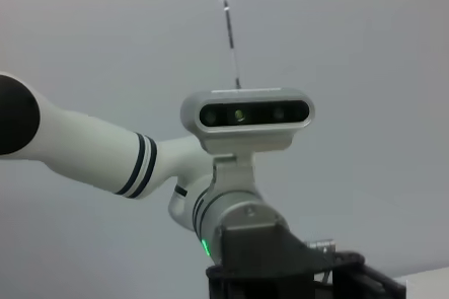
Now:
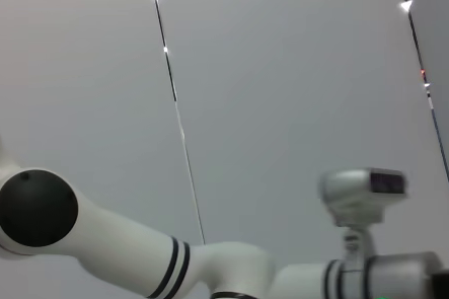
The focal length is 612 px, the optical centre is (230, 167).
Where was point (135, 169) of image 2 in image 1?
[172, 35]
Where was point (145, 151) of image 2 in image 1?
[183, 15]
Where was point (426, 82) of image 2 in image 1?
out of view
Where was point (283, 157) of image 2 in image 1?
[332, 25]
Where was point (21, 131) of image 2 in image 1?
out of view
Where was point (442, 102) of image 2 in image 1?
out of view
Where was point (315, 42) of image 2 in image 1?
out of view
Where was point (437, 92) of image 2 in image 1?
out of view
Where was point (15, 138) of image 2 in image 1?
out of view
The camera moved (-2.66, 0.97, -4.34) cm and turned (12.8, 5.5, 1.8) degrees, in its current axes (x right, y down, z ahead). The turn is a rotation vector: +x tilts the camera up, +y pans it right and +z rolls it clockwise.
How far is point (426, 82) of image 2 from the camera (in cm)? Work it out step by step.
Same point in image 1: out of view, so can't triangulate
Estimated depth ≈ 100.0 cm
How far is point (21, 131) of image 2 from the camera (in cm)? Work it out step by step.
Same point in image 1: out of view, so can't triangulate
Estimated depth ≈ 88.7 cm
